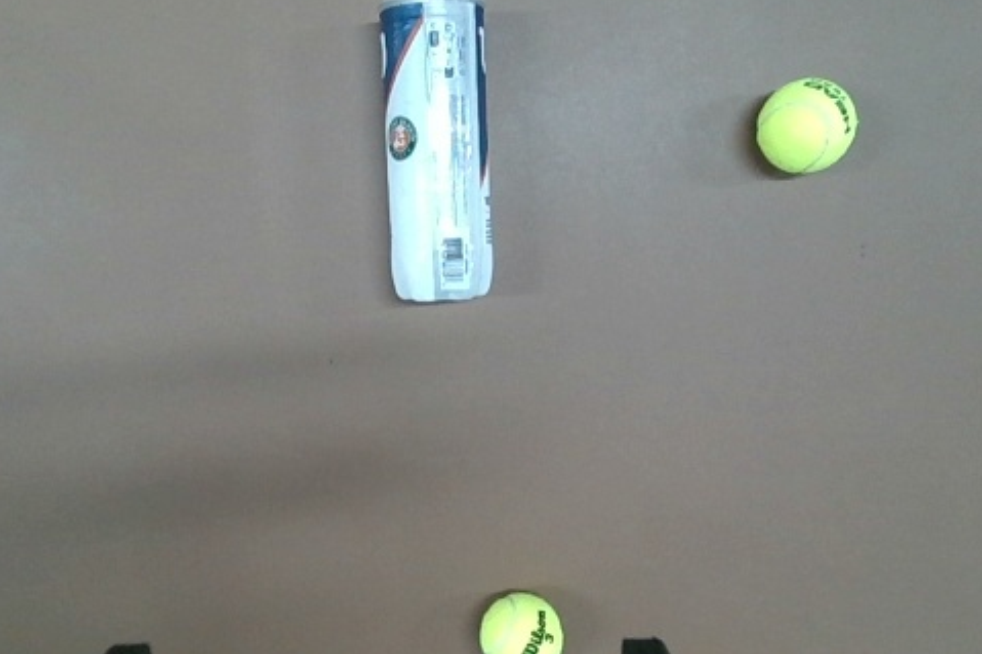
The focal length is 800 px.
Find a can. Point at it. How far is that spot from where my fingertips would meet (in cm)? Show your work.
Where the fingertips would meet: pixel (389, 653), depth: about 16.4 cm
Can: pixel (437, 146), depth: about 54.4 cm
Forward = object depth - fingertip depth = 54.4 - 16.4 = 38.0 cm
Right of the fingertips: about 0.8 cm
Down from the fingertips: about -20.9 cm
Distance = sqrt(forward^2 + right^2 + down^2) = sqrt(38.0^2 + 0.8^2 + (-20.9)^2) = 43.4 cm
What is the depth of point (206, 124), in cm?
61.2
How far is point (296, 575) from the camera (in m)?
0.683
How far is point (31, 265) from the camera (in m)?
0.634
